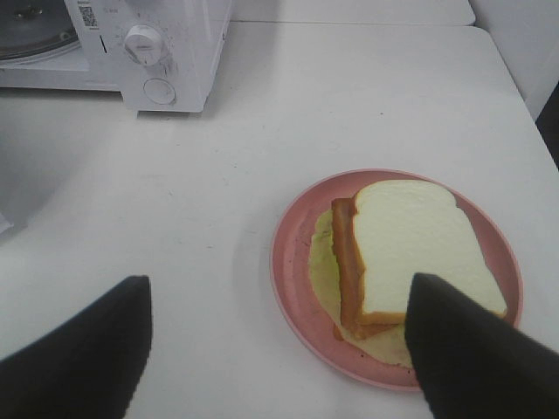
(1) Which one's further back, the round pink plate near (x=293, y=271) or the spot at (x=541, y=54)?
Solution: I'd go with the spot at (x=541, y=54).
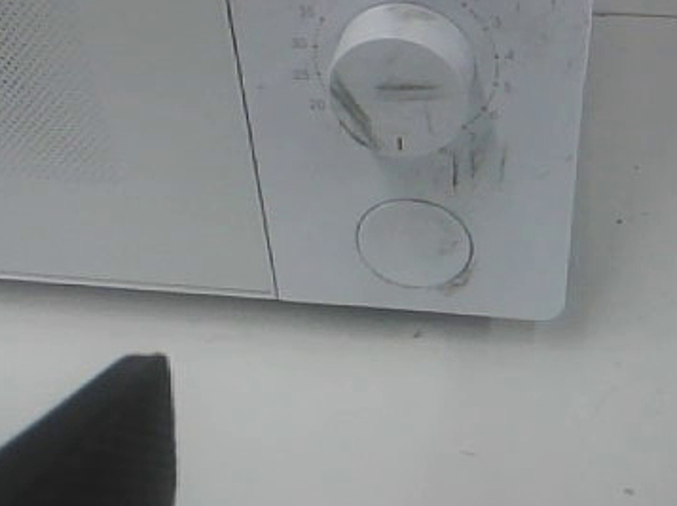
(2) Which one's further back, the round button near (x=410, y=239) or the timer knob near (x=399, y=84)?
Solution: I'd go with the round button.
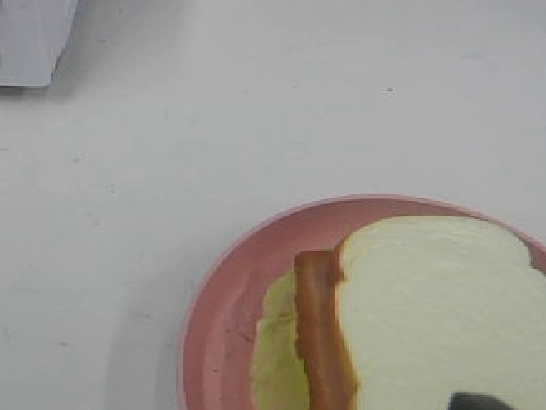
(3) Which one's further back, the spot at (x=297, y=70) or the round pink plate near (x=221, y=372)?
Solution: I'd go with the spot at (x=297, y=70).
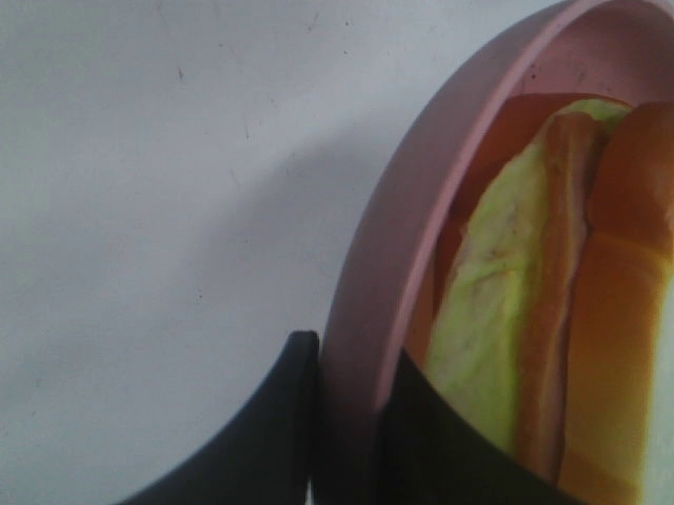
(4) Which one's further back, the spot at (x=225, y=358) or the sandwich near (x=558, y=316)?
Solution: I'd go with the spot at (x=225, y=358).
